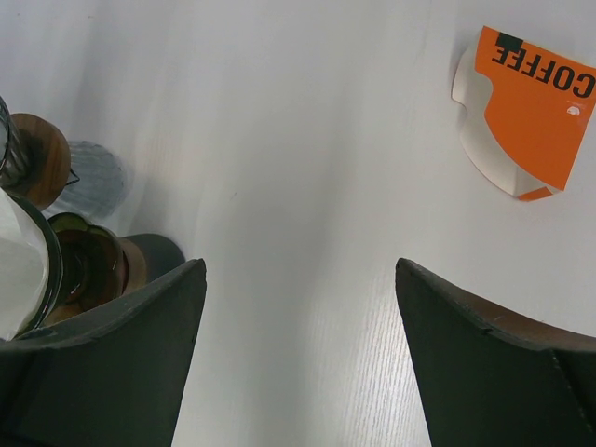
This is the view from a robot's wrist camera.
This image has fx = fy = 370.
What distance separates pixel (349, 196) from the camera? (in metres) Estimated at 0.403 m.
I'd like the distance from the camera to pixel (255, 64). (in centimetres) It's 43.7 cm away.
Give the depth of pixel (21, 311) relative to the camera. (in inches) Pixel (21, 311) sits about 7.9 in away.
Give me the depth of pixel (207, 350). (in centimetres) Maybe 40.0 cm.
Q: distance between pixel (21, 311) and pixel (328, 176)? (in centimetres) roughly 29.7 cm
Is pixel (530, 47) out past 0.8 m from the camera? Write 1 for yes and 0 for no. 0
